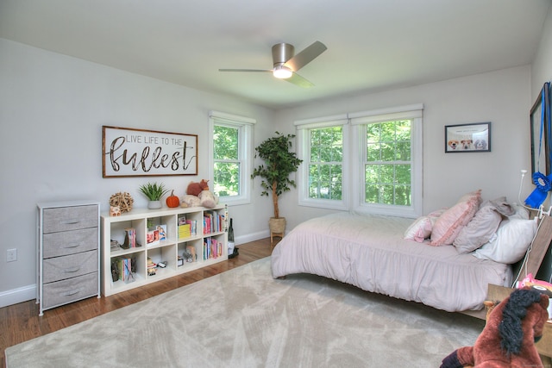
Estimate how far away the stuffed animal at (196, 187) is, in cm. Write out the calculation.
Edges: (186, 191), (208, 186)
Real span ~ 31.9 cm
Apparent span = sqrt((208 - 186)**2 + (191 - 186)**2) = 23 px
Focal length ~ 270 px
Depth = focal length * real span / apparent span = 270 * 31.9 / 23 = 374.5 cm
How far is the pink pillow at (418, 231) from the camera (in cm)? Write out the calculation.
Edges: (405, 232), (431, 232)
Real span ~ 23.5 cm
Apparent span = 431 - 405 = 26 px
Depth = focal length * real span / apparent span = 270 * 23.5 / 26 = 244.0 cm
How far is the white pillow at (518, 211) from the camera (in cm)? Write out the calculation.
Edges: (508, 217), (529, 217)
Real span ~ 16.8 cm
Apparent span = 529 - 508 = 21 px
Depth = focal length * real span / apparent span = 270 * 16.8 / 21 = 216.0 cm
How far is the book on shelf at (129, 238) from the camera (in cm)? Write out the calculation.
Edges: (129, 228), (129, 248)
Real span ~ 22.6 cm
Apparent span = 248 - 228 = 20 px
Depth = focal length * real span / apparent span = 270 * 22.6 / 20 = 305.1 cm
